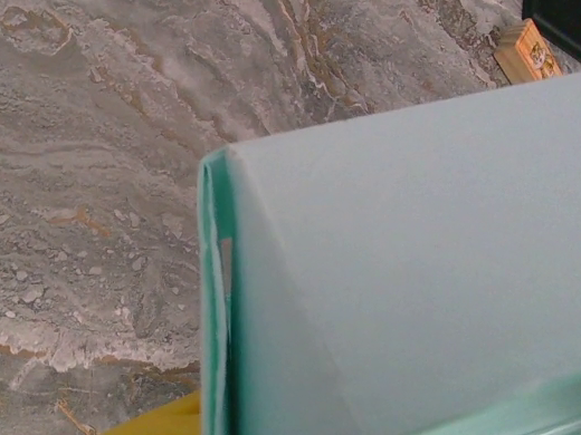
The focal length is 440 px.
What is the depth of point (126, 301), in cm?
16.5
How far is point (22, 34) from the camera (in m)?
0.15
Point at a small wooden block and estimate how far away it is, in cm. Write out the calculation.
Position in the image: (524, 57)
Edge pixels: (502, 69), (547, 45)
Size in pixels = √((547 − 502)² + (69 − 45)²) = 51 px
Real size ≈ 3.3 cm
Distance = focal length × real size / size in pixels = 440 × 3.3 / 51 = 28.5 cm
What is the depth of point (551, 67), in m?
0.28
